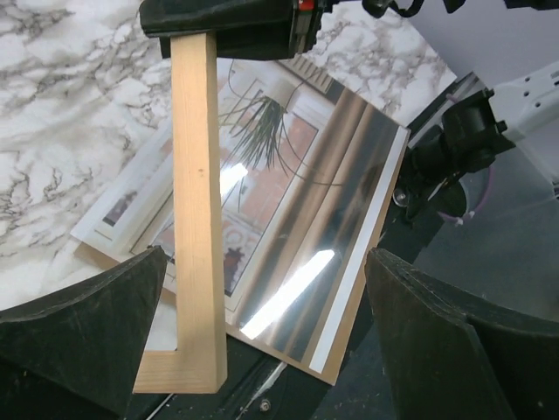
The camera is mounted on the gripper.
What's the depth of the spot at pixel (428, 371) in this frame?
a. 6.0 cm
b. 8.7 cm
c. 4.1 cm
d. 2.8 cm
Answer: b
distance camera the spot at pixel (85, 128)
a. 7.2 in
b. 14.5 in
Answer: b
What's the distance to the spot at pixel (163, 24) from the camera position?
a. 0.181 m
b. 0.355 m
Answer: a
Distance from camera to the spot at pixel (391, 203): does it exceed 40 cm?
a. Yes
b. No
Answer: a
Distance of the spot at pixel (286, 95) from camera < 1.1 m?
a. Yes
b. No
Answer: a
